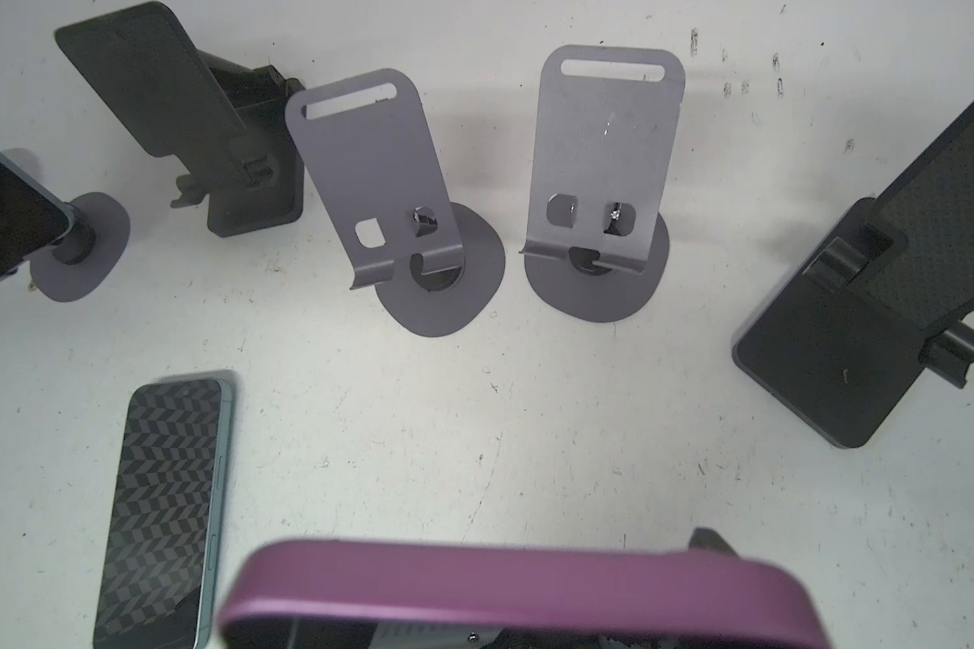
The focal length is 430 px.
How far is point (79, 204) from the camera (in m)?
0.345
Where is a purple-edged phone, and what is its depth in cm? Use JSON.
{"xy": [338, 613], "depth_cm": 5.7}
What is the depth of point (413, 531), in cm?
23.5
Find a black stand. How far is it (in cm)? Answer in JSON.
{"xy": [196, 107], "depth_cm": 24.8}
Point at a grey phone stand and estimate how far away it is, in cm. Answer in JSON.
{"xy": [338, 123], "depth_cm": 17.5}
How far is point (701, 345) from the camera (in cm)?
23.6
